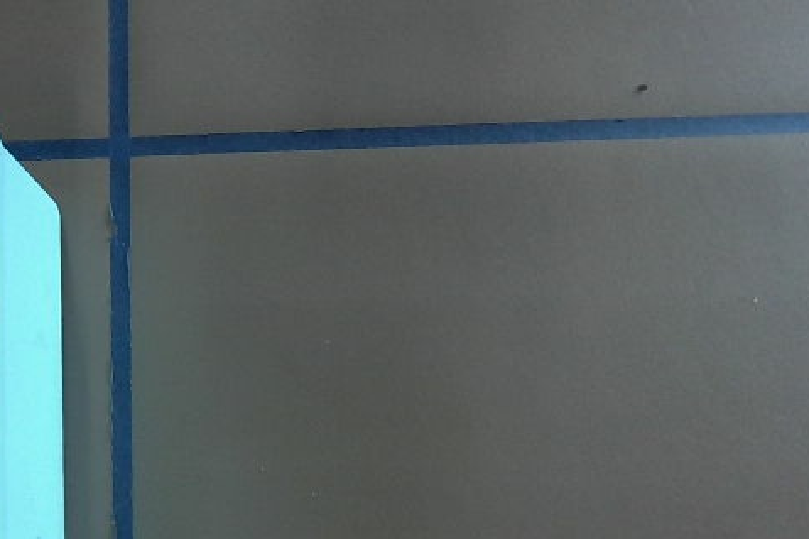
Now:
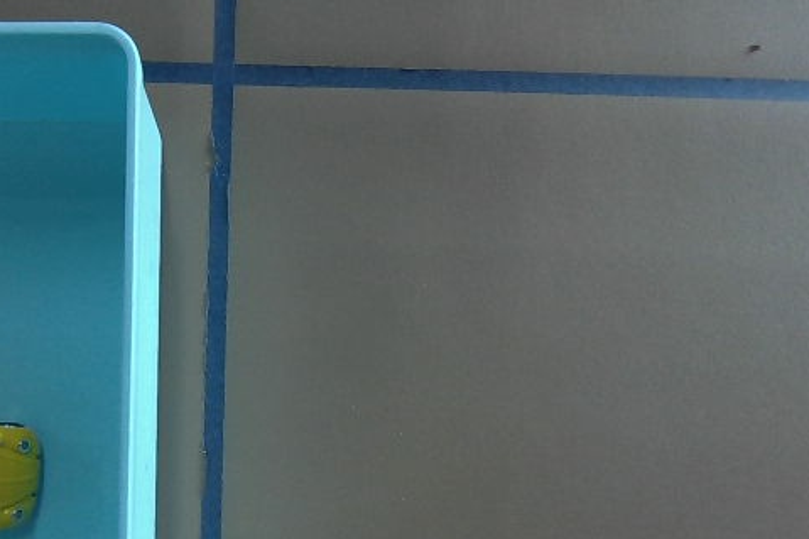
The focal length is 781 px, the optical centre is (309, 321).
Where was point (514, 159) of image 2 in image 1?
[409, 212]
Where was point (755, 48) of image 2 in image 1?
[643, 88]
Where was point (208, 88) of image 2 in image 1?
[105, 162]
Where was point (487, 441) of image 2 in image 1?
[401, 498]
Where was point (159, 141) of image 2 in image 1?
[56, 215]
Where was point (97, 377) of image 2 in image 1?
hidden
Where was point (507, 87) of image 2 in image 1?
[398, 142]
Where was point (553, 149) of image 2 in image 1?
[447, 199]
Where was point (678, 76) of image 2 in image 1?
[568, 121]
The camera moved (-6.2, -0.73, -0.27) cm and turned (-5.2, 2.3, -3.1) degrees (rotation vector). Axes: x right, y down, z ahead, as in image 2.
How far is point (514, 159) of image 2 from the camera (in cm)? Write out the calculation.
Same point in image 1: (409, 212)
Lens distortion: small
With the camera's turn undone = (409, 212) rotated by (5.2, -2.3, 3.1) degrees = (386, 144)
Parallax in x = 386 - 514 = -128 px
Pixels from centre = 386 - 309 = 77 px
Depth = (focal length * move right - pixels from centre * move ahead) / parallax = (781 * (-6.2) - 77 * (-0.27)) / (-128) = (-4842.2 - (-20.79)) / (-128) = -4821.41 / (-128) = 37.7 cm
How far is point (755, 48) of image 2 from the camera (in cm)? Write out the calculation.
Same point in image 1: (643, 88)
Lens distortion: small
With the camera's turn undone = (643, 88) rotated by (5.2, -2.3, 3.1) degrees = (630, 31)
Parallax in x = 630 - 755 = -125 px
Pixels from centre = 630 - 309 = 321 px
Depth = (focal length * move right - pixels from centre * move ahead) / parallax = (781 * (-6.2) - 321 * (-0.27)) / (-125) = (-4842.2 - (-86.67)) / (-125) = -4755.53 / (-125) = 38.0 cm
